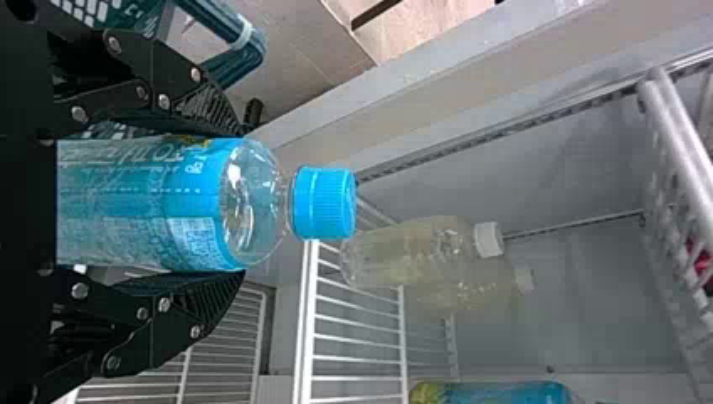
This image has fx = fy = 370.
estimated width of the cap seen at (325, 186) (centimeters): 2.8
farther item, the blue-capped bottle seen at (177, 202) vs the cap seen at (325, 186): cap
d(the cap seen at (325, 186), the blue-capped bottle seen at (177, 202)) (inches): 2.3
